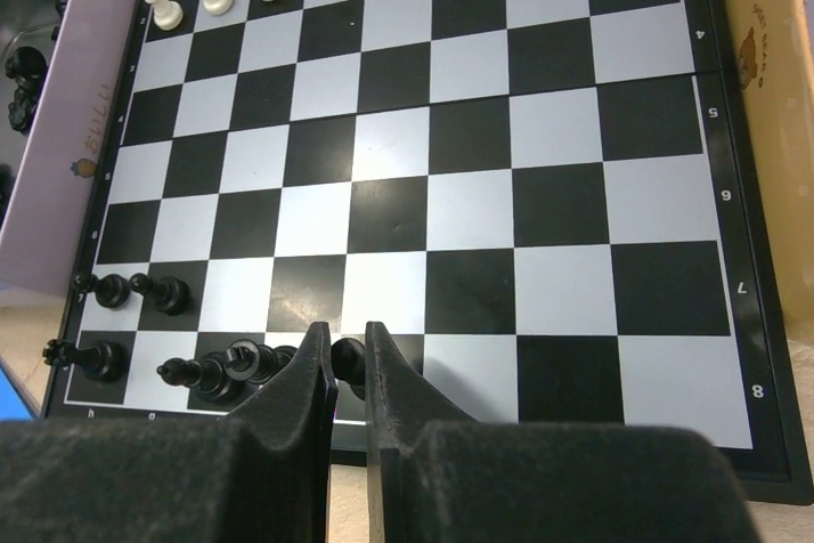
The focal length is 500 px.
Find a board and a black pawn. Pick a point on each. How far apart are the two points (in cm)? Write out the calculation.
Board: pixel (444, 168), depth ≈ 19.4 cm
Black pawn: pixel (169, 291), depth ≈ 20.8 cm
Gap across the image ≈ 12.3 cm
Depth gap = 20.8 - 19.4 = 1.4 cm
Straight-line distance = √(gap across the image² + depth gap²) = √(12.3² + 1.4²) = 12.4 cm
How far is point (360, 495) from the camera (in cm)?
18.3
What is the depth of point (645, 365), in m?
0.154
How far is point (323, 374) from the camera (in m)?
0.101
